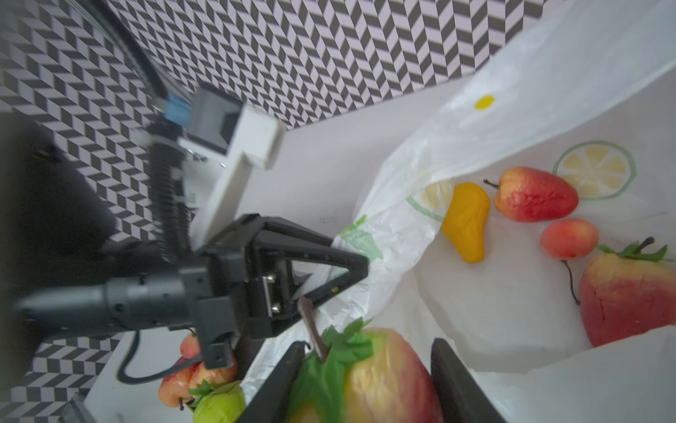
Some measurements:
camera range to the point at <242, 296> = 0.144m
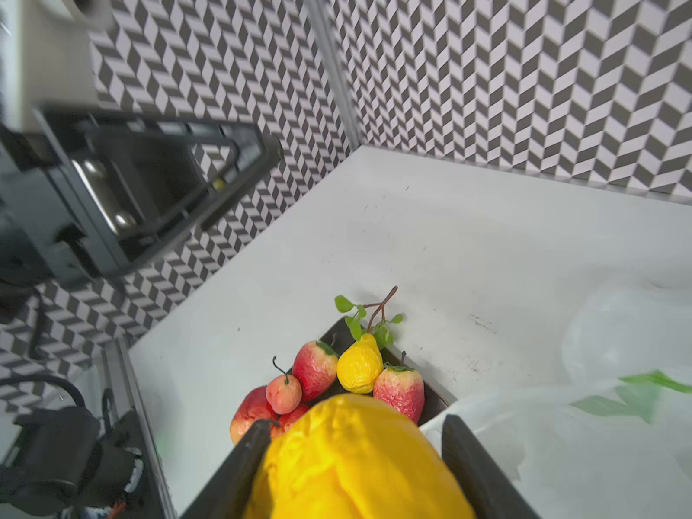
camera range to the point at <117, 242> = 0.119m
